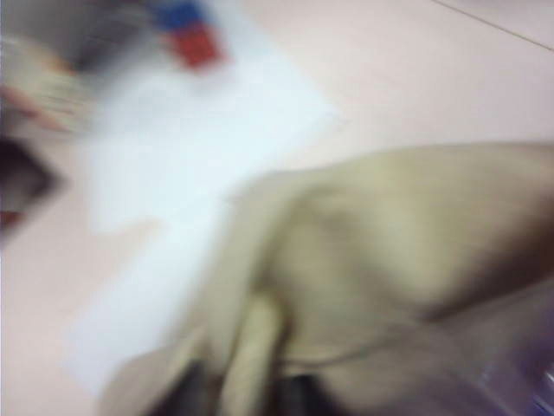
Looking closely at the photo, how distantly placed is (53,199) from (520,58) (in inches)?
21.76

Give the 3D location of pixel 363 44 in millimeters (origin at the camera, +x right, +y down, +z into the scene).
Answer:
(95, -198, 475)

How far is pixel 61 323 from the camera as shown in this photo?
39.9cm

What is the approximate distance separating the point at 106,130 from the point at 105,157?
39mm

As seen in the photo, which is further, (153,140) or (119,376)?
(153,140)

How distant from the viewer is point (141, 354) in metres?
0.373

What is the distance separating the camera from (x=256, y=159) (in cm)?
43.6

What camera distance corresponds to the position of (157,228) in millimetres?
423

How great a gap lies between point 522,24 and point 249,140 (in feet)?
1.113

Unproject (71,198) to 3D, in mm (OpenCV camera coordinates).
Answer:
(-247, -12, 458)

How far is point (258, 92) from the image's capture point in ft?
1.549

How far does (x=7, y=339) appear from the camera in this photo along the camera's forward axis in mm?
402

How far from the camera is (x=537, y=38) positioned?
1.442 ft

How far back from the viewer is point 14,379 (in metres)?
0.384

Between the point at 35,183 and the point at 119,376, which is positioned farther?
the point at 35,183

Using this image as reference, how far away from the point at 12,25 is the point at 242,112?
0.297 metres

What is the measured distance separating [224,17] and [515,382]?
521 mm

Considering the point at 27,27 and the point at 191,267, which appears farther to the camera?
the point at 27,27

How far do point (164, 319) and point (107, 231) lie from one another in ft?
0.403

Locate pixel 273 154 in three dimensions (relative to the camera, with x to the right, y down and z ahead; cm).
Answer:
(-1.2, -6.0, 43.5)

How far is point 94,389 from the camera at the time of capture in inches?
14.46
